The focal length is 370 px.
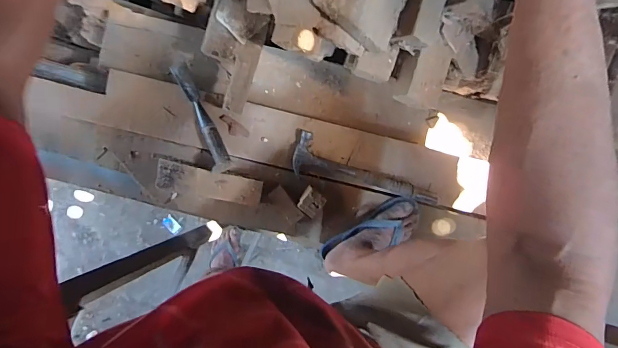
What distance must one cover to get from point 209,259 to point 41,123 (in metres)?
0.716

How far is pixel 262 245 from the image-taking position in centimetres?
230.3

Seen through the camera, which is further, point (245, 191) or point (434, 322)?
point (245, 191)

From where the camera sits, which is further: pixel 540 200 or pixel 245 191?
pixel 245 191

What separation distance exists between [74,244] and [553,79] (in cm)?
247.2

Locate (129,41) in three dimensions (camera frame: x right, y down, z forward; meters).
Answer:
(-0.405, -0.297, 0.840)

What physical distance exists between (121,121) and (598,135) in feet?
2.623

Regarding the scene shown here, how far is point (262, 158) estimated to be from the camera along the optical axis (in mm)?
816

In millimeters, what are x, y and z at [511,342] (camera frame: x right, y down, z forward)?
(130, 109, 240)

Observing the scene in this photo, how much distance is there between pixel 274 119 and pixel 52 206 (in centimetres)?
181.0

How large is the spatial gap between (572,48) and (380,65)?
1.467 ft

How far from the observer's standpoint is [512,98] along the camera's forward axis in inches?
11.35

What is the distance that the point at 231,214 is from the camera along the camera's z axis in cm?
84.7

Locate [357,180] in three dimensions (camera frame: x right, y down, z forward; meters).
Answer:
(0.105, 0.015, 0.809)

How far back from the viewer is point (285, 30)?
59.5 cm

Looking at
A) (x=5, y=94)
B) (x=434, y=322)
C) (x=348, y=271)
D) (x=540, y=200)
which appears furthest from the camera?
(x=348, y=271)

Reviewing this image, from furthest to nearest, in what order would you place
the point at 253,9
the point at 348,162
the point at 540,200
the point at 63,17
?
the point at 63,17, the point at 348,162, the point at 253,9, the point at 540,200

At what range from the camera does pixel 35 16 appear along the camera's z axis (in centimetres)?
24.3

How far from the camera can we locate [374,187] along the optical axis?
0.812m

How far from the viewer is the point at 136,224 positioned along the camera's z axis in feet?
7.238

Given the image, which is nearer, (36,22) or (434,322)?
(36,22)

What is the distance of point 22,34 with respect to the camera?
23.8 centimetres

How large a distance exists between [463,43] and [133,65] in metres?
0.697
